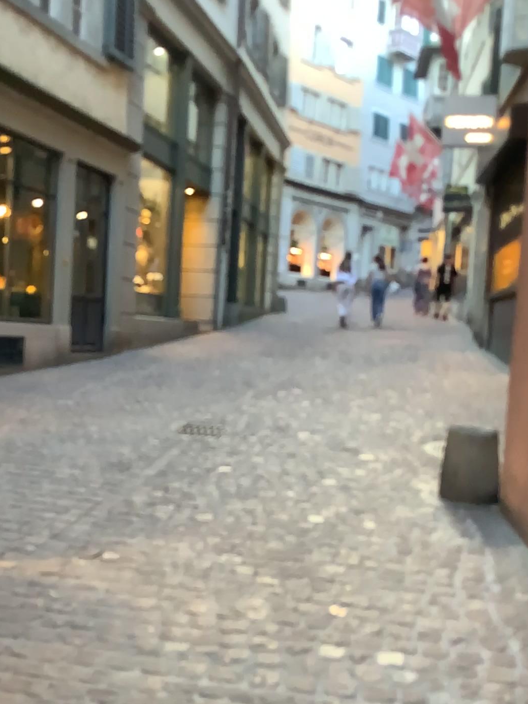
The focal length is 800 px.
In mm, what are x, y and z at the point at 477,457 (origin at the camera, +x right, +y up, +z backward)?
(1158, -573, -4383)

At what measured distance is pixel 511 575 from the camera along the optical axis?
3.34 metres

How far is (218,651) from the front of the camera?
2.60m

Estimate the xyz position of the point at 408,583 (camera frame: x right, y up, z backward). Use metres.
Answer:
(0.58, -0.93, -3.21)

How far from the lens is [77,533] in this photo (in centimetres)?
368

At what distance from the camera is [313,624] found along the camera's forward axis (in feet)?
9.22

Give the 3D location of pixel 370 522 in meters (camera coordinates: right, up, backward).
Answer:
(0.52, -0.84, -3.94)

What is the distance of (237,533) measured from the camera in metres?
3.75

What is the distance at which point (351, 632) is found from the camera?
2759mm

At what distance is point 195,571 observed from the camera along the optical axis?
328 cm

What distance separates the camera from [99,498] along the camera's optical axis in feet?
13.8

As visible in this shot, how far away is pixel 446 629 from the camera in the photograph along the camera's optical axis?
281 centimetres

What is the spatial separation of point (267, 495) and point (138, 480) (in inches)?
30.8
